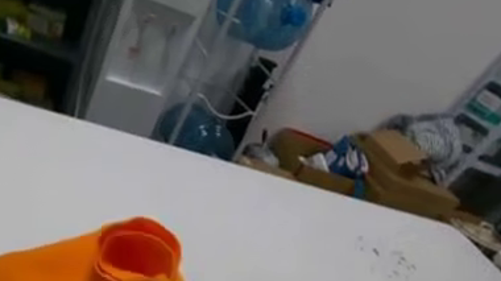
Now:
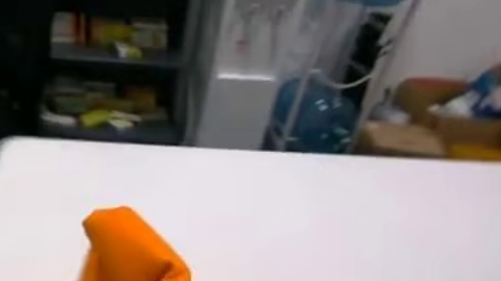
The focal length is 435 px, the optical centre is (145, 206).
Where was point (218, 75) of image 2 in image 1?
[106, 77]
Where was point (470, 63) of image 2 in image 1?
[335, 127]
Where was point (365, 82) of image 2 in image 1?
[246, 118]
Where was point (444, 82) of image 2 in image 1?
[313, 138]
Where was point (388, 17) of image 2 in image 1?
[273, 65]
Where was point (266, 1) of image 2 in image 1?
[163, 15]
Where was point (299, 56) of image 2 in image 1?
[189, 80]
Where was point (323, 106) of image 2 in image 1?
[205, 131]
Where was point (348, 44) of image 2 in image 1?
[237, 83]
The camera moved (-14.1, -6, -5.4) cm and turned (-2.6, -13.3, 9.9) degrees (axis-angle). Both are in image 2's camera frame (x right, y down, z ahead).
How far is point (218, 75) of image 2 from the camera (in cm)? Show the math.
Match in image 1: (106, 77)
Lens distortion: small
Corrected for the turn = (106, 77) rotated by (2.6, 13.3, -9.9) degrees = (183, 55)
Disparity in x = 183 - 218 = -35 px
Pixels from centre = 183 - 145 = 38 px
Depth = (focal length * move right - pixels from centre * move ahead) / disparity = (435 * (-14.1) - 38 * (-5.4)) / (-35) = (-6133.5 - (-205.2)) / (-35) = -5928.3 / (-35) = 169.4 cm
